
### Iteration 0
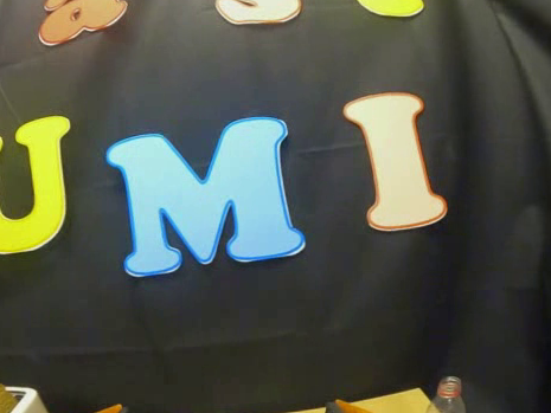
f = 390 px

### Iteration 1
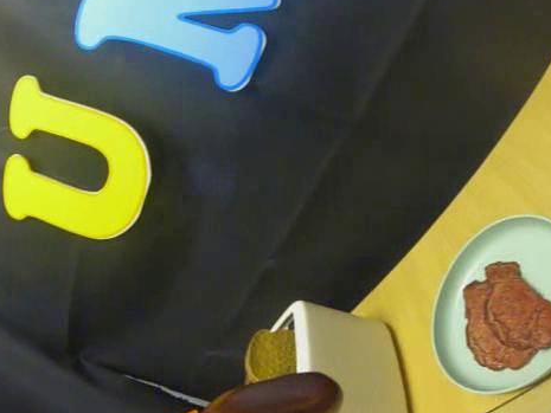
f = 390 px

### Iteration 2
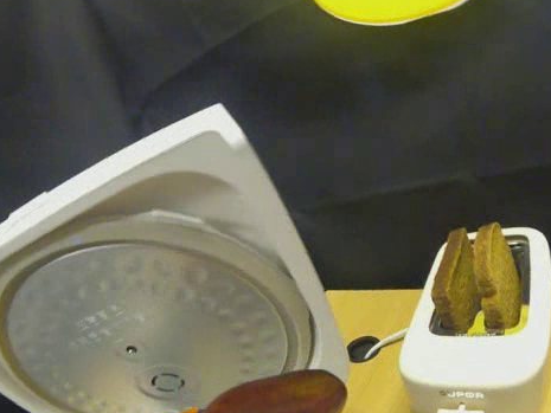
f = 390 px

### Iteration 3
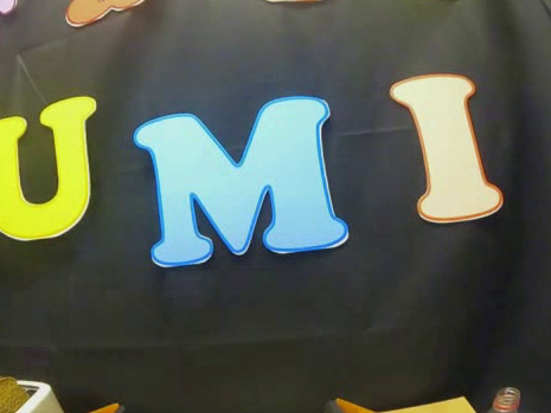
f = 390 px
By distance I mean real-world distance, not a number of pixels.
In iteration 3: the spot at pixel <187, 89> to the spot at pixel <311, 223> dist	338 millimetres
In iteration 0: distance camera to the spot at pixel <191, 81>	681 millimetres
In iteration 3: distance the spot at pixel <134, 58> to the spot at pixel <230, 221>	399 millimetres
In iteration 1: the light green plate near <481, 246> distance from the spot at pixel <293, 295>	342 millimetres
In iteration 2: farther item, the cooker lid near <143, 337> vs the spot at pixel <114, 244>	The cooker lid near <143, 337>
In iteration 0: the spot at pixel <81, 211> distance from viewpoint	642 millimetres
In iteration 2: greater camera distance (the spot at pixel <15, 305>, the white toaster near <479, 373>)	The white toaster near <479, 373>
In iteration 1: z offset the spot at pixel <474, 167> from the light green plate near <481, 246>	89 millimetres
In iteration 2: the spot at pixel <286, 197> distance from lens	604 millimetres
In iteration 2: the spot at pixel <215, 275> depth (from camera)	164 millimetres
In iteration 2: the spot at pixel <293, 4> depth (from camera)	475 millimetres
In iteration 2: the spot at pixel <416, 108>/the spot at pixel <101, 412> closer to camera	The spot at pixel <101, 412>
